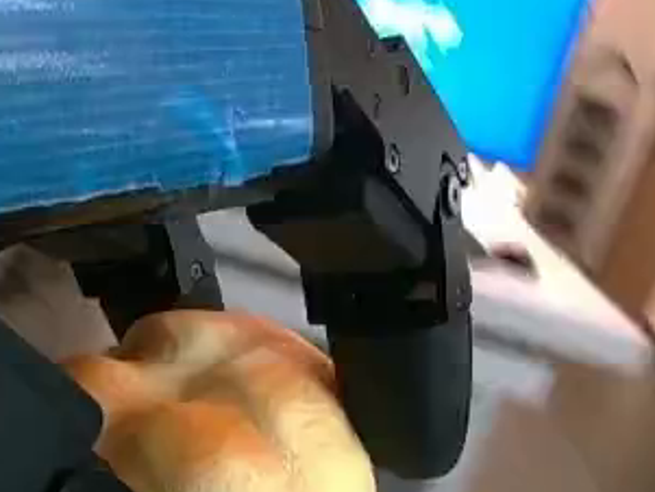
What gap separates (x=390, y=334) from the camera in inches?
5.60

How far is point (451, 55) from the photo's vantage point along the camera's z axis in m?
1.25

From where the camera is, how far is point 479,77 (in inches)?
50.10

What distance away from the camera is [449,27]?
4.018 ft

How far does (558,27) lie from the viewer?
50.58 inches

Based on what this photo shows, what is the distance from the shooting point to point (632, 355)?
1.13 m
